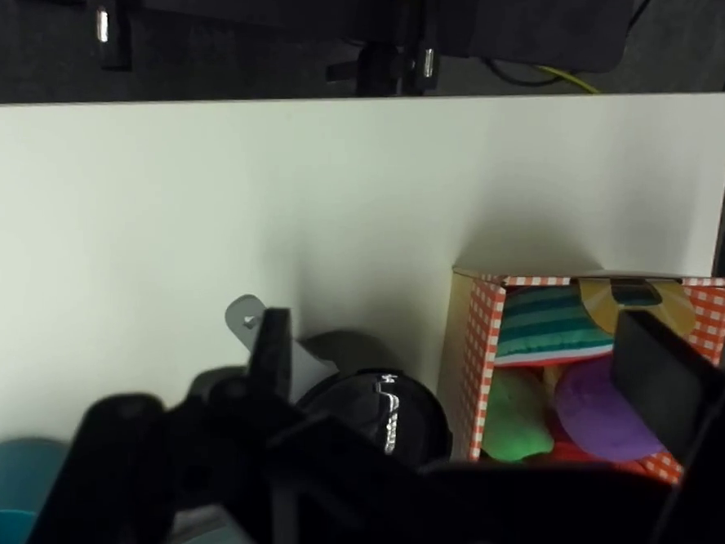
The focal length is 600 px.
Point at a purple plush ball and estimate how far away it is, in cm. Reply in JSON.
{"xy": [602, 422], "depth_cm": 37.9}
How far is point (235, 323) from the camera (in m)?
0.343
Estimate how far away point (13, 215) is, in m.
0.365
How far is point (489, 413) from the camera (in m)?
0.423
